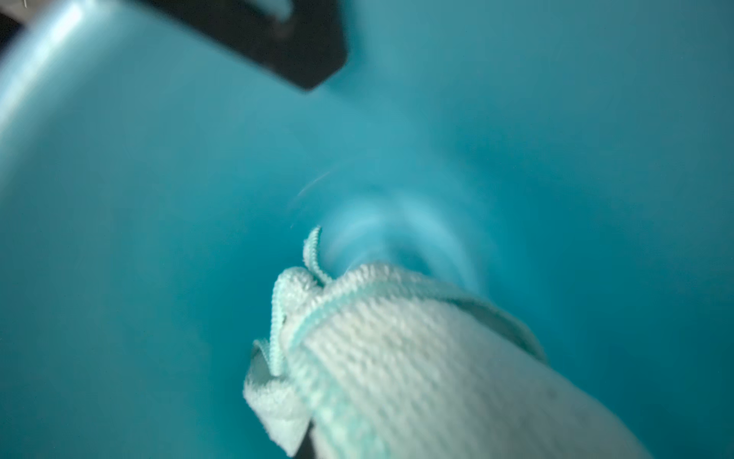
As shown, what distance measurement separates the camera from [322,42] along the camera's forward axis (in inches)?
2.51

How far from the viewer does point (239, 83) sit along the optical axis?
0.069m

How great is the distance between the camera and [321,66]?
65mm
